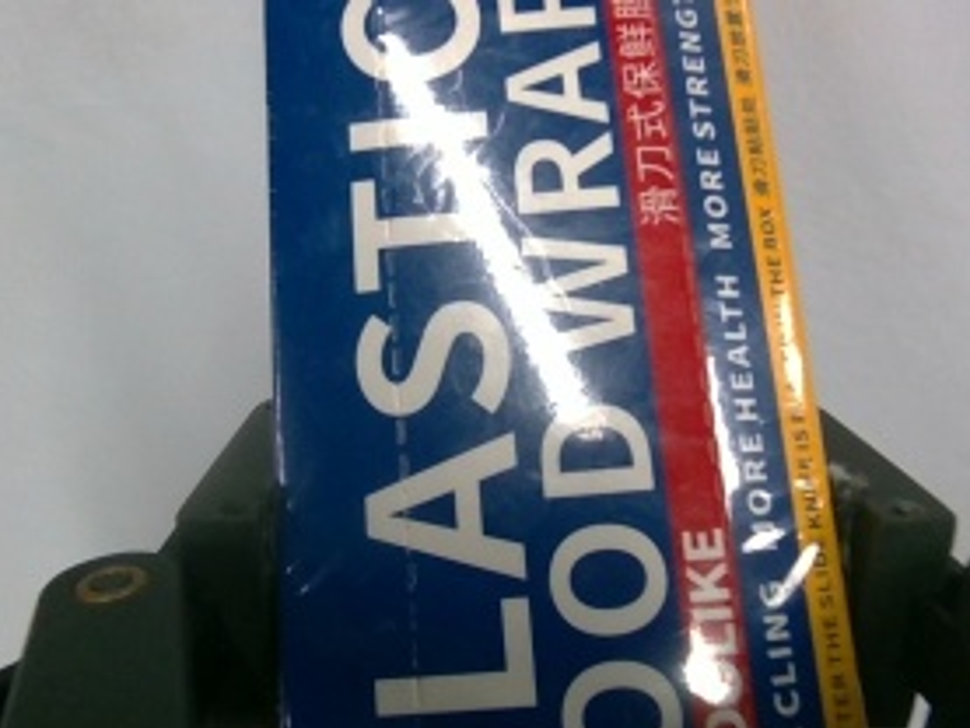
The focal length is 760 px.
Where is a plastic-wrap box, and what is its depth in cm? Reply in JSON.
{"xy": [569, 670], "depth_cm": 7.5}
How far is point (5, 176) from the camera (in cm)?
15.6
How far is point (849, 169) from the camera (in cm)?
14.5
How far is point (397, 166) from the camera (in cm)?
8.6
